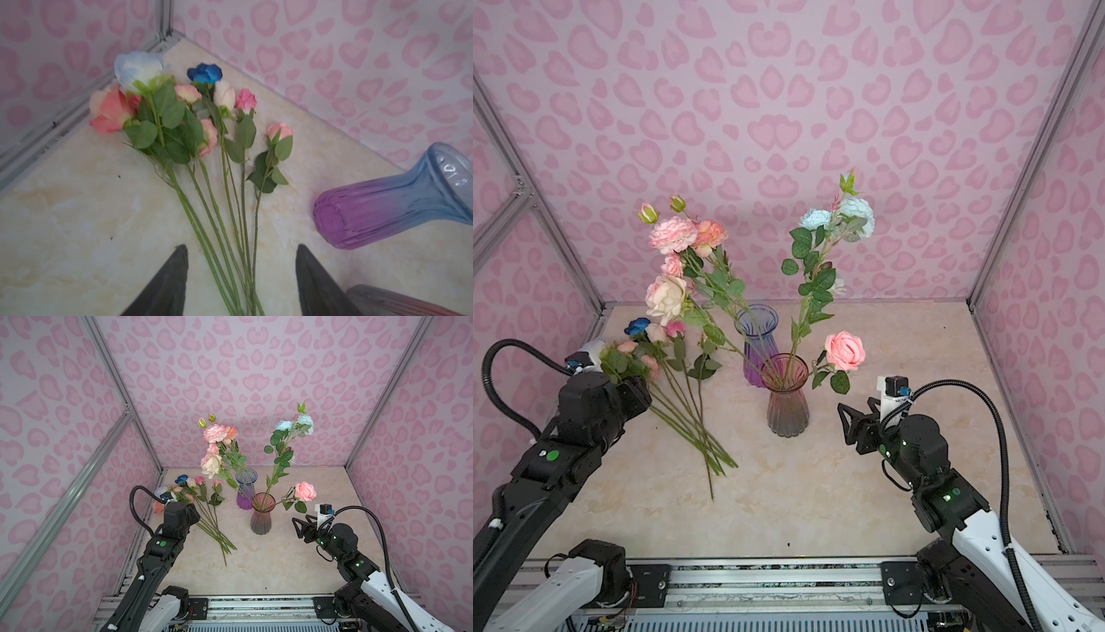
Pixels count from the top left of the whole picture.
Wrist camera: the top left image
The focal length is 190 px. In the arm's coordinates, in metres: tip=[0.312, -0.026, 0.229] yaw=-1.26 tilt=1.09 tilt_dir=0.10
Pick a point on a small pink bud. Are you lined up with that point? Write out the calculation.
Small pink bud: at (284, 132)
Spot straight below the gripper: (183, 271)
Offset right in the picture: about 0.167 m
Offset up in the picture: about 0.243 m
Picture right, in the arm's axes = (cos(yaw), sin(yaw)) = (cos(-1.26), sin(-1.26)) = (0.306, -0.952)
Picture up, in the arm's axes = (-sin(yaw), cos(yaw)) = (0.952, 0.306)
Move = offset right * picture right + offset up * picture up = 0.167 * (0.306, -0.952) + 0.243 * (0.952, 0.306) = (0.282, -0.085) m
Target = tip + move = (0.312, -0.026) + (0.282, -0.085) = (0.594, -0.111) m
Distance to move = sqrt(0.282^2 + (-0.085)^2) = 0.295 m
Lined up (within 0.02 m)? 0.295 >= 0.02, so no
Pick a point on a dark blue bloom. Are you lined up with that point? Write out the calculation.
Dark blue bloom: at (204, 73)
Spot straight below the gripper: (183, 271)
Offset right in the picture: about -0.021 m, ignoring height (the point only appears right of the landing spot because of the viewpoint)
Offset up in the picture: about 0.332 m
Picture right, in the arm's axes = (cos(yaw), sin(yaw)) = (cos(-1.26), sin(-1.26)) = (0.306, -0.952)
Picture up, in the arm's axes = (-sin(yaw), cos(yaw)) = (0.952, 0.306)
Move = offset right * picture right + offset up * picture up = -0.021 * (0.306, -0.952) + 0.332 * (0.952, 0.306) = (0.310, 0.122) m
Target = tip + move = (0.312, -0.026) + (0.310, 0.122) = (0.622, 0.096) m
Distance to move = sqrt(0.310^2 + 0.122^2) = 0.333 m
Lined up (within 0.02 m)? 0.333 >= 0.02, so no
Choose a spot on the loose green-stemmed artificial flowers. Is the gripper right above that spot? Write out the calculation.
Loose green-stemmed artificial flowers: at (205, 142)
Spot straight below the gripper: (183, 271)
Offset right in the picture: about 0.002 m
Offset up in the picture: about 0.182 m
Picture right, in the arm's axes = (cos(yaw), sin(yaw)) = (cos(-1.26), sin(-1.26)) = (0.306, -0.952)
Picture up, in the arm's axes = (-sin(yaw), cos(yaw)) = (0.952, 0.306)
Move = offset right * picture right + offset up * picture up = 0.002 * (0.306, -0.952) + 0.182 * (0.952, 0.306) = (0.174, 0.054) m
Target = tip + move = (0.312, -0.026) + (0.174, 0.054) = (0.486, 0.028) m
Distance to move = sqrt(0.174^2 + 0.054^2) = 0.182 m
Lined up (within 0.02 m)? 0.182 >= 0.02, so no
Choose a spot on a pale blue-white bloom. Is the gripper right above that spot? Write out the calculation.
Pale blue-white bloom: at (137, 68)
Spot straight below the gripper: (183, 271)
Offset right in the picture: about -0.121 m
Offset up in the picture: about 0.241 m
Picture right, in the arm's axes = (cos(yaw), sin(yaw)) = (cos(-1.26), sin(-1.26)) = (0.306, -0.952)
Picture up, in the arm's axes = (-sin(yaw), cos(yaw)) = (0.952, 0.306)
Move = offset right * picture right + offset up * picture up = -0.121 * (0.306, -0.952) + 0.241 * (0.952, 0.306) = (0.192, 0.189) m
Target = tip + move = (0.312, -0.026) + (0.192, 0.189) = (0.504, 0.163) m
Distance to move = sqrt(0.192^2 + 0.189^2) = 0.269 m
Lined up (within 0.02 m)? 0.269 >= 0.02, so no
